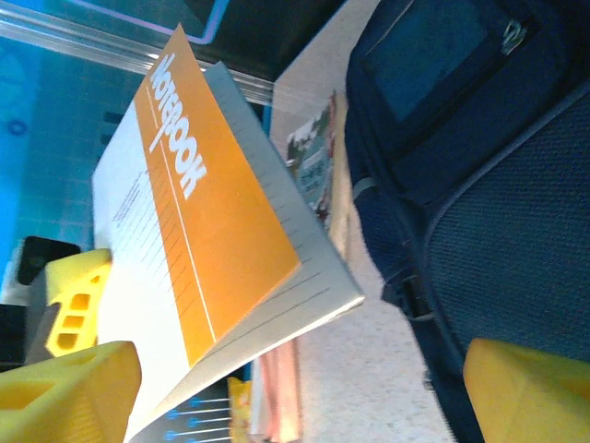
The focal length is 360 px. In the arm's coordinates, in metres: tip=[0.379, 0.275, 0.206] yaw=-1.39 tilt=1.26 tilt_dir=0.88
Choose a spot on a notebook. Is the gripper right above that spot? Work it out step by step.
Notebook: at (202, 211)
Spot straight below the gripper: (556, 356)
Error right in the picture ≈ -0.056 m
Error up in the picture ≈ 0.059 m
Picture right, in the arm's axes = (cos(yaw), sin(yaw)) = (cos(-1.39), sin(-1.39)) = (0.180, -0.984)
Picture up, in the arm's axes = (-sin(yaw), cos(yaw)) = (0.984, 0.180)
Move = error right × picture right + error up × picture up = -0.056 × (0.180, -0.984) + 0.059 × (0.984, 0.180) = (0.048, 0.066) m
New position = tip + move = (0.379, 0.275) + (0.048, 0.066) = (0.427, 0.341) m
Distance to move = √(0.048² + 0.066²) = 0.082 m
Lined up (within 0.02 m)? 0.082 ≥ 0.02, so no
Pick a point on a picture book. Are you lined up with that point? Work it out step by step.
Picture book: at (314, 157)
Spot straight below the gripper: (556, 356)
Error right in the picture ≈ -0.301 m
Error up in the picture ≈ 0.271 m
Picture right, in the arm's axes = (cos(yaw), sin(yaw)) = (cos(-1.39), sin(-1.39)) = (0.180, -0.984)
Picture up, in the arm's axes = (-sin(yaw), cos(yaw)) = (0.984, 0.180)
Move = error right × picture right + error up × picture up = -0.301 × (0.180, -0.984) + 0.271 × (0.984, 0.180) = (0.212, 0.345) m
New position = tip + move = (0.379, 0.275) + (0.212, 0.345) = (0.591, 0.620) m
Distance to move = √(0.212² + 0.345²) = 0.405 m
Lined up (within 0.02 m)? 0.405 ≥ 0.02, so no
